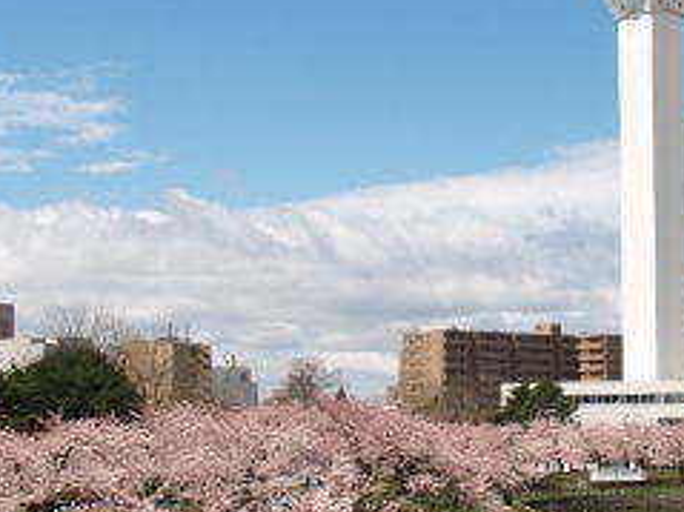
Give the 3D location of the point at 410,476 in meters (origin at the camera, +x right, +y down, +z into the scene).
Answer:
(1.83, 5.84, 43.76)

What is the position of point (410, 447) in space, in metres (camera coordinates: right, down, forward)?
(1.82, 5.05, 43.49)

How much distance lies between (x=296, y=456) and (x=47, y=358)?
58.1 feet

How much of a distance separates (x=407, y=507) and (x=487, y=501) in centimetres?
1016

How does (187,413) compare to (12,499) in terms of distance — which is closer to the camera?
(12,499)

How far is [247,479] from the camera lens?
3878 cm

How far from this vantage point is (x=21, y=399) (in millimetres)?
54946

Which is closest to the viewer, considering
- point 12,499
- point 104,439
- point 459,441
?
point 12,499

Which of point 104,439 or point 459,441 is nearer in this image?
point 104,439

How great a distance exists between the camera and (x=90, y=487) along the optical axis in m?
32.4

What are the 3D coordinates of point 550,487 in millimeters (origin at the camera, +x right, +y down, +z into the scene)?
(9396, 10412, 73907)

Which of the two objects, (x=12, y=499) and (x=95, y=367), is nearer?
(x=12, y=499)

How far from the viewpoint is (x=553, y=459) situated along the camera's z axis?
78305 mm

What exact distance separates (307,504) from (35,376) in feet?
130

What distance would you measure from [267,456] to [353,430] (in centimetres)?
296

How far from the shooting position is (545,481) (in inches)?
3011

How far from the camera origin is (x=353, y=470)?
37.0m

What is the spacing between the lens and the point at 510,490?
57888 mm

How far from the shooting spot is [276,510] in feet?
69.6

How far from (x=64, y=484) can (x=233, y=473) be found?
5.49 metres

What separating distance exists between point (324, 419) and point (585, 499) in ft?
81.9

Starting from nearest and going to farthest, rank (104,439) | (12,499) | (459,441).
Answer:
(12,499)
(104,439)
(459,441)

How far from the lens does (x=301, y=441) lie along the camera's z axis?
4076cm
